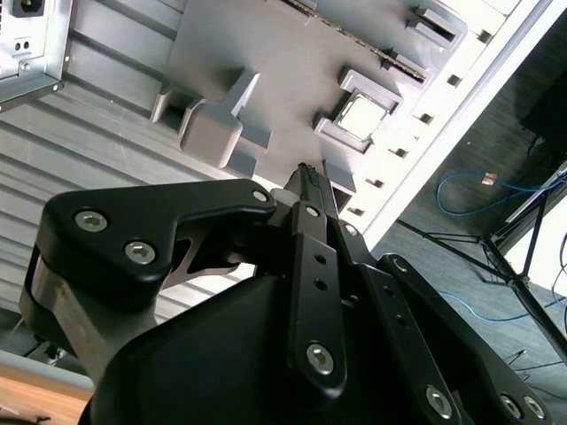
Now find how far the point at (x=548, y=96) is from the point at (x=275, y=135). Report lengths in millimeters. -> ~1179mm
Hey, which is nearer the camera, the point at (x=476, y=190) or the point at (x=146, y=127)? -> Closer: the point at (x=146, y=127)
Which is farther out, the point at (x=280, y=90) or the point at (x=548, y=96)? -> The point at (x=548, y=96).
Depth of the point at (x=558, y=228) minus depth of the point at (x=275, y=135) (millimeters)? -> 886mm behind.
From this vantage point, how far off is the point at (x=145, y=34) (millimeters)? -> About 307mm.
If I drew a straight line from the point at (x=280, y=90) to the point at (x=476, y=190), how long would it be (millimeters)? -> roughly 1248mm
